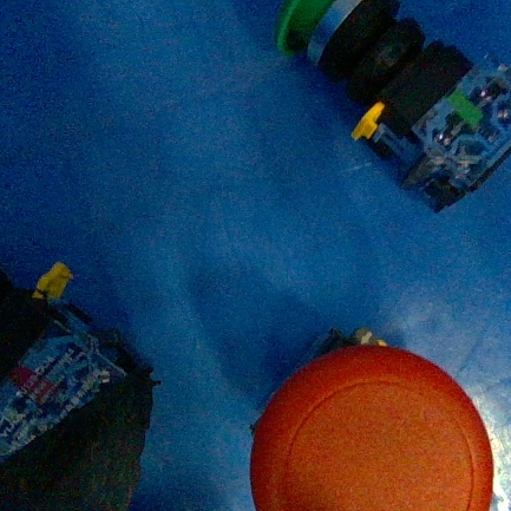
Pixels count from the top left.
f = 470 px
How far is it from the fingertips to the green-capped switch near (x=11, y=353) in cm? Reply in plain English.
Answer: Straight-line range from the fingertips to the green-capped switch near (x=11, y=353): 8.2 centimetres.
